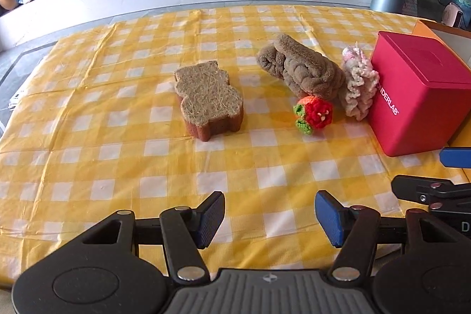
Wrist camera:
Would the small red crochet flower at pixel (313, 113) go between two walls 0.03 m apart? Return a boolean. False
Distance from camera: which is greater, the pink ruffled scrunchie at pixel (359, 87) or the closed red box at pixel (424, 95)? The pink ruffled scrunchie.
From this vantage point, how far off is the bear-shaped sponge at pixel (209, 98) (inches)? 12.6 in.
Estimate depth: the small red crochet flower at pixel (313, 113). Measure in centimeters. 30.5 cm.
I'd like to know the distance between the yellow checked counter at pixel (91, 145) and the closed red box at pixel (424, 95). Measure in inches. 16.1 in.
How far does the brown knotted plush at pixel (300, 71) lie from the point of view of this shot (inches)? 12.4 in.
